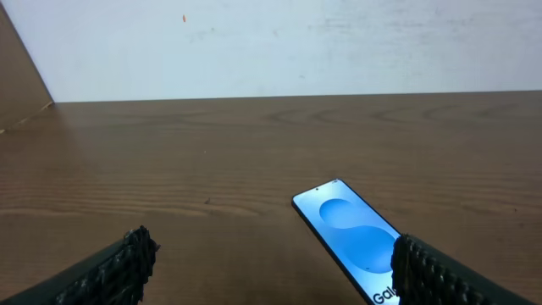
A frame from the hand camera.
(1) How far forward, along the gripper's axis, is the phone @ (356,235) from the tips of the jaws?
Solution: 14.6 cm
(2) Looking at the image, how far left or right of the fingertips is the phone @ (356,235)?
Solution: right 8.7 cm
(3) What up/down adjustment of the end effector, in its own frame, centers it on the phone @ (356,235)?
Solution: down 13.0 cm
